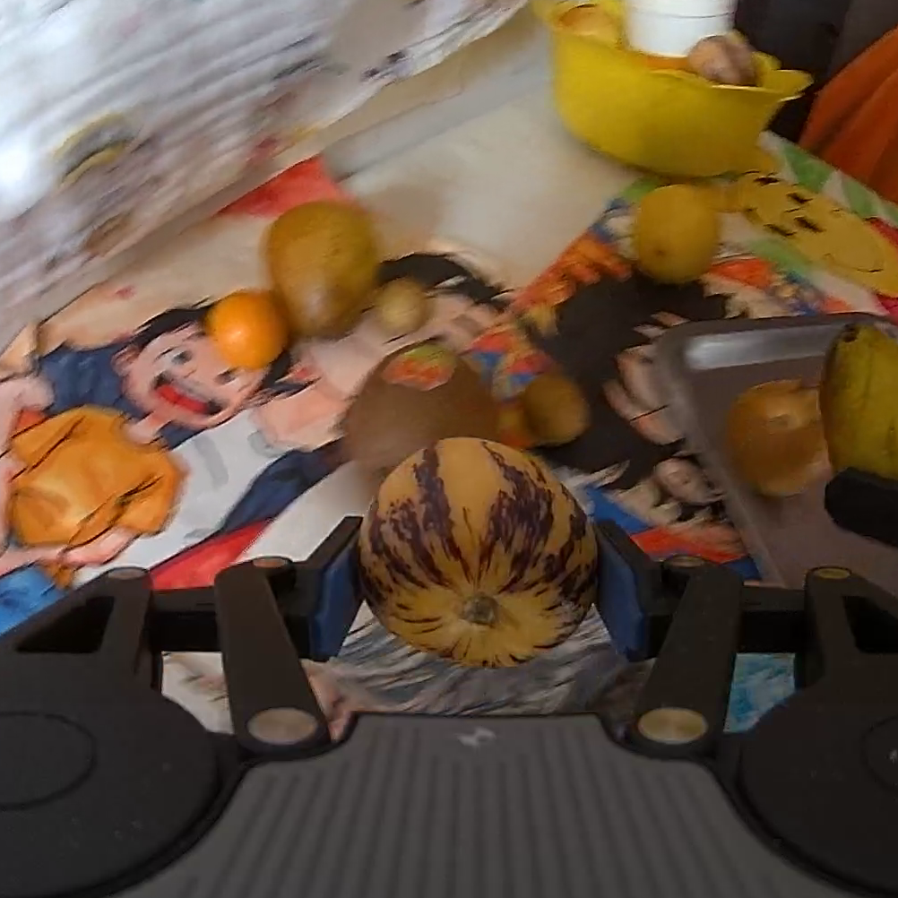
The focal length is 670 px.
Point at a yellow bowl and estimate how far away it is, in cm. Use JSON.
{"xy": [674, 124], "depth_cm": 42.1}
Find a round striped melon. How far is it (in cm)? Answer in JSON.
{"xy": [474, 548], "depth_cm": 12.2}
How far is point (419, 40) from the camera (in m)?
0.359
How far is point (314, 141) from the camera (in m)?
0.352
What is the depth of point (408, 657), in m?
0.195
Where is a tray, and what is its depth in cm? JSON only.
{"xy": [703, 362], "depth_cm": 32.2}
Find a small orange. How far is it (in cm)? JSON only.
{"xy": [246, 322], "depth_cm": 26.1}
